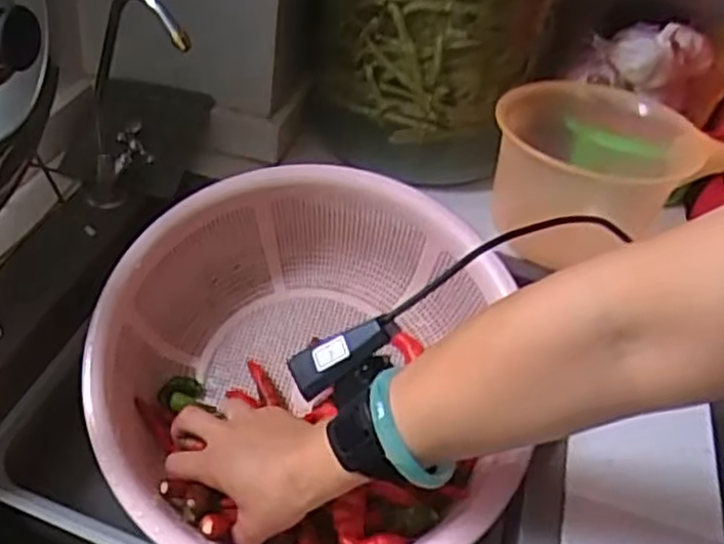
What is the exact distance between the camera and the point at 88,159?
723 millimetres

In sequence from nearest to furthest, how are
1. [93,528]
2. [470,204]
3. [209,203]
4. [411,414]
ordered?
[411,414] → [93,528] → [209,203] → [470,204]

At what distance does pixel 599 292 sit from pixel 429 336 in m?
0.304

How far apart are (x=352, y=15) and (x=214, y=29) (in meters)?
0.394

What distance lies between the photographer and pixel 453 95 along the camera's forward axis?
69.8 cm

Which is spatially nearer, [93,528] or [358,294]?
[93,528]

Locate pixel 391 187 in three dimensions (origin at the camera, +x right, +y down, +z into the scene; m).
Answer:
(0.020, -0.066, 0.605)

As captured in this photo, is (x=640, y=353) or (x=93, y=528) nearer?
(x=640, y=353)

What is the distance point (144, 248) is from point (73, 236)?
90 mm

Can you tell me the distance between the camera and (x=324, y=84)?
2.566 ft

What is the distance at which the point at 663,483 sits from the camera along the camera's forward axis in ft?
1.759

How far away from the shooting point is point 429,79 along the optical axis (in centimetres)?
68.8

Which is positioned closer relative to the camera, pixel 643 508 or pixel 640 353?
pixel 640 353

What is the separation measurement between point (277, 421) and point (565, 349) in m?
0.243

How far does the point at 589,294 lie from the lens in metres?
0.367

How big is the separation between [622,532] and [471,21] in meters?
0.397

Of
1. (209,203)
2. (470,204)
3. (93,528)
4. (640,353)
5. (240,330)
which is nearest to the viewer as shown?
(640,353)

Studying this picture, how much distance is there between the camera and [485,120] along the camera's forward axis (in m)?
0.727

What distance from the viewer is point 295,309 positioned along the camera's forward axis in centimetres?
67.3

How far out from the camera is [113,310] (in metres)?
0.557

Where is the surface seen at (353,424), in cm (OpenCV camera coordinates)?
(-0.8, 8.9, 46.0)

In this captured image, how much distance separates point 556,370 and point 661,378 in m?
0.042

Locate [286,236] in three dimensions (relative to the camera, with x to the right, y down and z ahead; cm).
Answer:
(-7.0, -3.3, 67.5)
